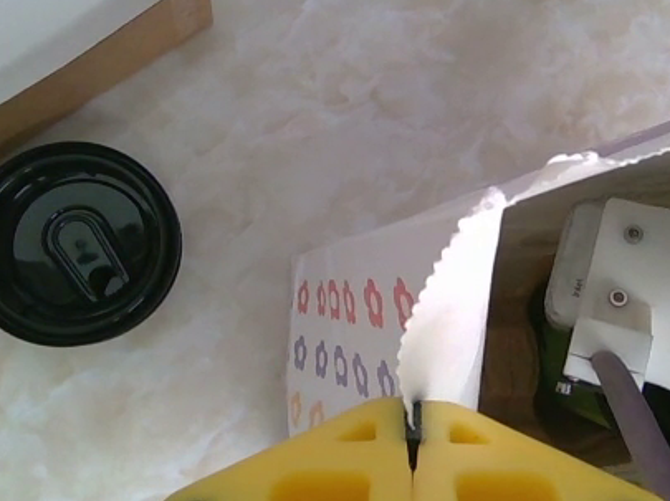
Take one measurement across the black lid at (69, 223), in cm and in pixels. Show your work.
Physical span ~ 8.9 cm
Endpoints: (69, 143), (69, 344)
Span in pixels = 344 - 143 = 201 px
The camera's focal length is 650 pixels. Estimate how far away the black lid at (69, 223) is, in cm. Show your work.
Depth = focal length * physical span / span in pixels = 650 * 8.9 / 201 = 28.8 cm
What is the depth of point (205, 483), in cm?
6.9
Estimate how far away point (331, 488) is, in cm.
7.3
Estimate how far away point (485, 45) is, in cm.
39.2
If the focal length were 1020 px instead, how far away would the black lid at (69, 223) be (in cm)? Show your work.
Depth = focal length * physical span / span in pixels = 1020 * 8.9 / 201 = 45.2 cm
